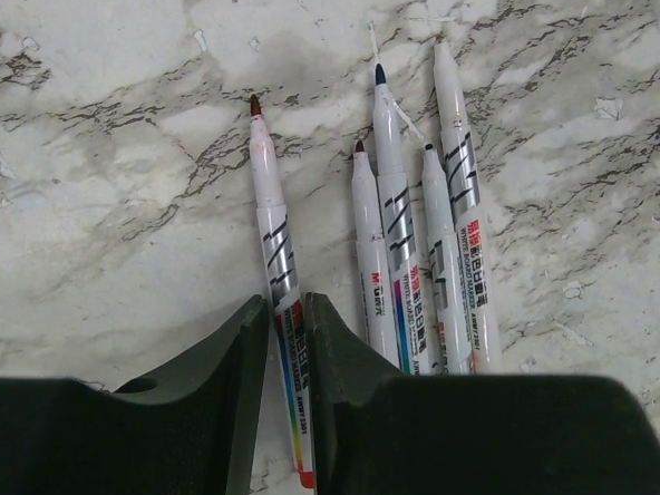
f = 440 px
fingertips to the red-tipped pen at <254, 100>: 6.8 centimeters.
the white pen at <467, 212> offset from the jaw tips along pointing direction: 2.2 centimeters.
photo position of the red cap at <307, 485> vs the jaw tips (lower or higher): Lower.
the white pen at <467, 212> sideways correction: Right: 6.2 centimeters.
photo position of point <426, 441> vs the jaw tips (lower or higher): Lower.
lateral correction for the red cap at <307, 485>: Right: 0.7 centimeters.
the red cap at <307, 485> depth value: 15.7 centimeters.
